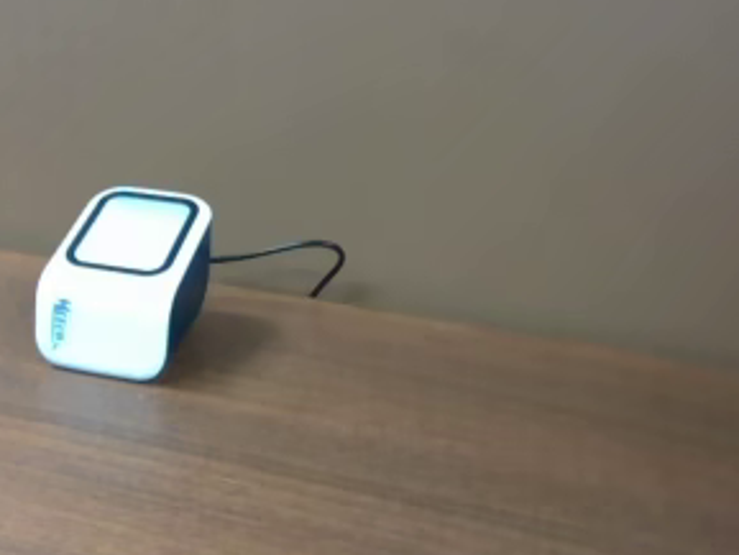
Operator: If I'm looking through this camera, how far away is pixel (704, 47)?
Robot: The camera is 22.3 inches from pixel (704, 47).
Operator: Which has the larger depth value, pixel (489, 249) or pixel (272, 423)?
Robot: Pixel (489, 249) is the more distant one.
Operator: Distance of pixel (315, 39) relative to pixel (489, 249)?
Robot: Roughly 7.8 inches in a straight line.
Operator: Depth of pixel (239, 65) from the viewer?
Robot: Roughly 24.1 inches.
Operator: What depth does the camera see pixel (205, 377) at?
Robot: 20.5 inches from the camera.
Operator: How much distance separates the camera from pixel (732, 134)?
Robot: Pixel (732, 134) sits about 22.9 inches away.
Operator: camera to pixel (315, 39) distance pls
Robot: I'd say 23.5 inches.
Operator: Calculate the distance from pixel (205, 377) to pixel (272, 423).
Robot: About 2.7 inches, straight-line.
